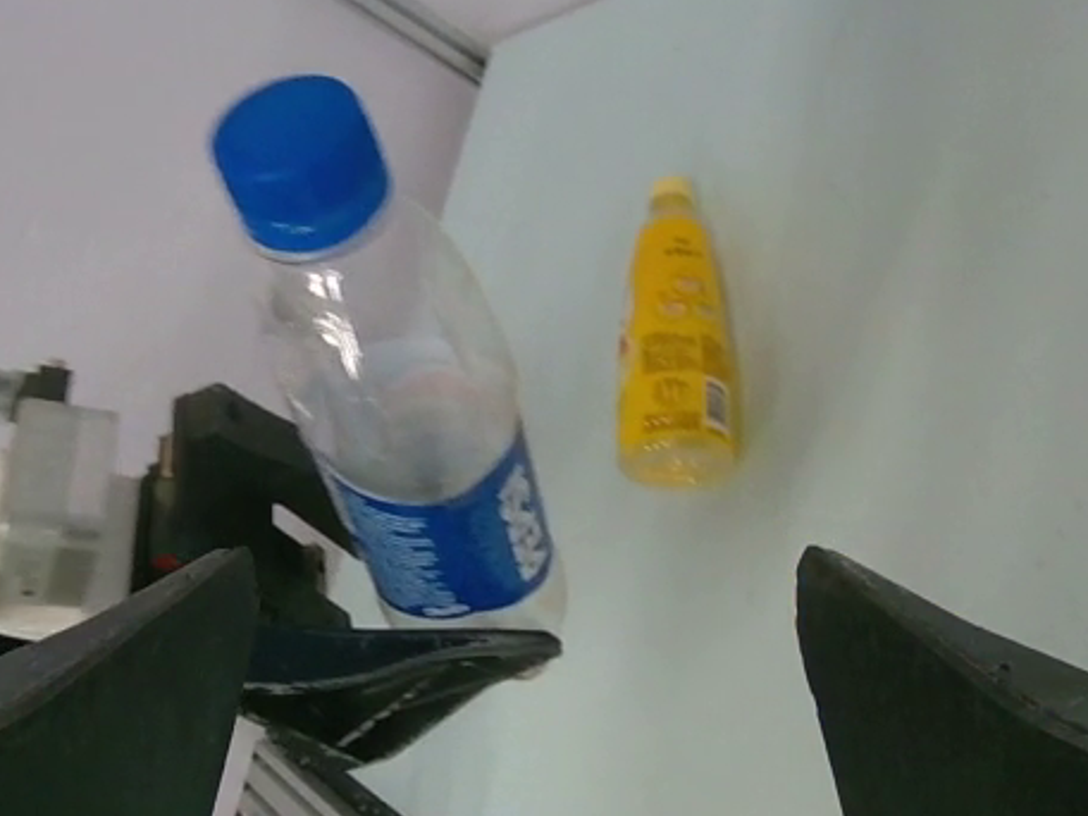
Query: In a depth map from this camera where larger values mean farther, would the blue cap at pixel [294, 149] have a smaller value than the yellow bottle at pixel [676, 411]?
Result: Yes
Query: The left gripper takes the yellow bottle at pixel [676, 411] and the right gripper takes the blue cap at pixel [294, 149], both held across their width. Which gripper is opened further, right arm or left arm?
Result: Left arm
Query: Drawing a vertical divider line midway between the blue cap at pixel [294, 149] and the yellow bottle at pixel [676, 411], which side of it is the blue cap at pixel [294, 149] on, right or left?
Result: Left
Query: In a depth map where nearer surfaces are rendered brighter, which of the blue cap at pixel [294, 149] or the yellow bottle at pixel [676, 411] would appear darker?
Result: The yellow bottle
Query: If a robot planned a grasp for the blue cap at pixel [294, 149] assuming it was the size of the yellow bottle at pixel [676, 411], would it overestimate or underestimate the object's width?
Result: Overestimate
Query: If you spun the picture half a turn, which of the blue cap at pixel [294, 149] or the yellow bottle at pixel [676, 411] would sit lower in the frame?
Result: The blue cap
